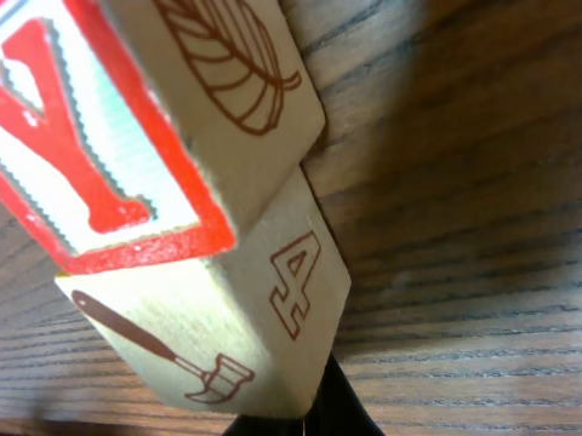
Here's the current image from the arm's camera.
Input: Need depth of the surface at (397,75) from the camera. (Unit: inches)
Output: 2.1 in
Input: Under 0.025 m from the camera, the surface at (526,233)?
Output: no
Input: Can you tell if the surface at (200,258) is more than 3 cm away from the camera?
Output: yes
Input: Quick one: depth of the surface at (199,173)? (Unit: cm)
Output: 3.7 cm
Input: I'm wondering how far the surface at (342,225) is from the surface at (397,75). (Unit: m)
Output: 0.028 m
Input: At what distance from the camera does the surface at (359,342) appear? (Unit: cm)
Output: 8.9 cm
